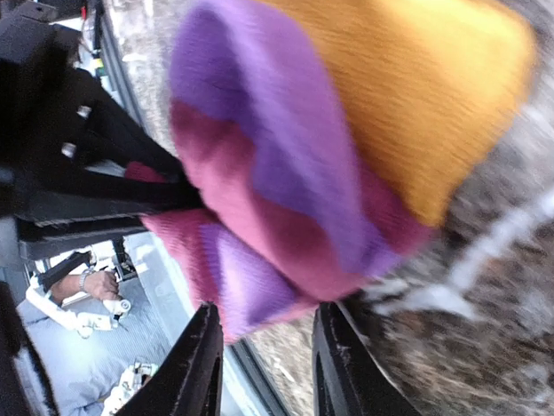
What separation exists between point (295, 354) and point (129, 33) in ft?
0.768

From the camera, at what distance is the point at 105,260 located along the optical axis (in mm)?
857

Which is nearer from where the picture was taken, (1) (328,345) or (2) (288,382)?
(1) (328,345)

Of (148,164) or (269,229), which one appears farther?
(148,164)

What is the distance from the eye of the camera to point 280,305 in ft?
0.293

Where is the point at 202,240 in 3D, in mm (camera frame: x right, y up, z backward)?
(-27, -12, -109)

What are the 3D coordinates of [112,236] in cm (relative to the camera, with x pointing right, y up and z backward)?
(-6.7, -1.1, -11.1)

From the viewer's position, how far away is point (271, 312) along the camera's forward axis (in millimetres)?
90

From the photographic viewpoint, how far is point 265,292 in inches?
3.53

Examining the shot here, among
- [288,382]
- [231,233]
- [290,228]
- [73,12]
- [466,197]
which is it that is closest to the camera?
[466,197]

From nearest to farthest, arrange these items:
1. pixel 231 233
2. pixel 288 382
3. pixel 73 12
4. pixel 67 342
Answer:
1. pixel 231 233
2. pixel 288 382
3. pixel 73 12
4. pixel 67 342

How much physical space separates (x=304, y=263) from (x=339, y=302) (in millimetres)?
23

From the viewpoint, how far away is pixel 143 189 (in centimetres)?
10.5

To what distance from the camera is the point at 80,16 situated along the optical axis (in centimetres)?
29.0

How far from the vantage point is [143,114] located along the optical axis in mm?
201

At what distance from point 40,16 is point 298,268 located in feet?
0.392

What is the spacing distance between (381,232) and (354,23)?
4.2cm

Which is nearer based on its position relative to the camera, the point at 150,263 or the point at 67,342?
the point at 150,263

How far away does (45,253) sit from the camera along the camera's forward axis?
9.4cm

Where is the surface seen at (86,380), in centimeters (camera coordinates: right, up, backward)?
(-56.8, -52.1, -68.7)

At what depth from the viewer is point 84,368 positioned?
2.298 ft

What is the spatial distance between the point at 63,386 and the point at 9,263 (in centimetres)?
92.4
